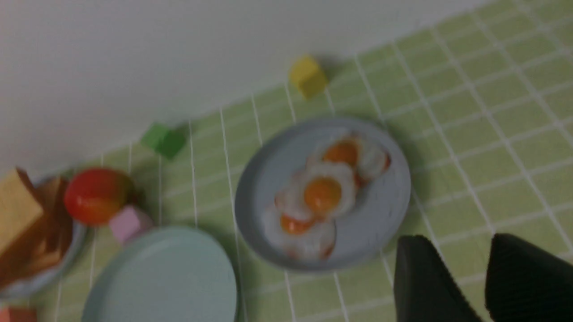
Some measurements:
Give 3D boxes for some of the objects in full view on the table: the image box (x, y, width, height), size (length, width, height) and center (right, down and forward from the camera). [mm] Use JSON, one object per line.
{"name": "gray plate", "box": [235, 118, 176, 154], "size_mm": [195, 190, 18], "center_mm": [36, 30, 456]}
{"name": "yellow cube", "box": [289, 55, 39, 44], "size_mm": [40, 35, 36], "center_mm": [29, -108, 545]}

